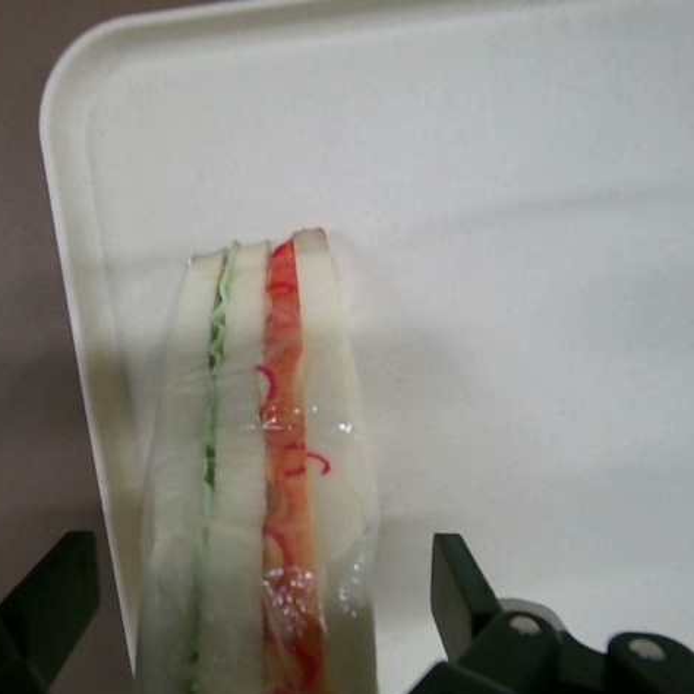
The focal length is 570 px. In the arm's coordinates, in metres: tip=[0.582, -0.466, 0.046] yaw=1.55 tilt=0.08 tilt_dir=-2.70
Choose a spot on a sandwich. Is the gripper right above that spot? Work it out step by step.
Sandwich: at (256, 485)
Spot straight below the gripper: (269, 540)
Gap right in the picture: about 0.000 m
Gap up in the picture: about 0.027 m
Picture right, in the arm's axes = (cos(yaw), sin(yaw)) = (cos(1.55), sin(1.55)) = (0.021, 1.000)
Picture up, in the arm's axes = (-sin(yaw), cos(yaw)) = (-1.000, 0.021)
Move = gap right * picture right + gap up * picture up = 0.000 * (0.021, 1.000) + 0.027 * (-1.000, 0.021) = (-0.027, 0.001) m
Target = tip + move = (0.582, -0.466) + (-0.027, 0.001) = (0.555, -0.465) m
Distance to move = sqrt((-0.027)^2 + 0.001^2) = 0.027 m
Lined up (within 0.02 m)? 0.027 >= 0.02, so no
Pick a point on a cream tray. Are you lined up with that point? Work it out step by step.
Cream tray: at (542, 220)
Spot straight below the gripper: (269, 540)
Gap right in the picture: about 0.090 m
Gap up in the picture: about 0.095 m
Picture right, in the arm's axes = (cos(yaw), sin(yaw)) = (cos(1.55), sin(1.55)) = (0.021, 1.000)
Picture up, in the arm's axes = (-sin(yaw), cos(yaw)) = (-1.000, 0.021)
Move = gap right * picture right + gap up * picture up = 0.090 * (0.021, 1.000) + 0.095 * (-1.000, 0.021) = (-0.093, 0.092) m
Target = tip + move = (0.582, -0.466) + (-0.093, 0.092) = (0.489, -0.374) m
Distance to move = sqrt((-0.093)^2 + 0.092^2) = 0.131 m
Lined up (within 0.02 m)? 0.131 >= 0.02, so no
